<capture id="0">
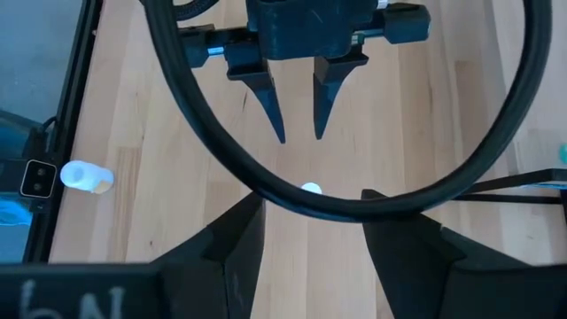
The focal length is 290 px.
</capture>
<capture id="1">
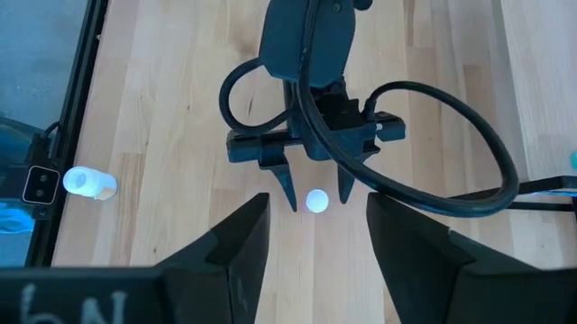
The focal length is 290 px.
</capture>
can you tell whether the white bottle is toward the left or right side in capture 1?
Left
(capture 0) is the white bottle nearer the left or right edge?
Left
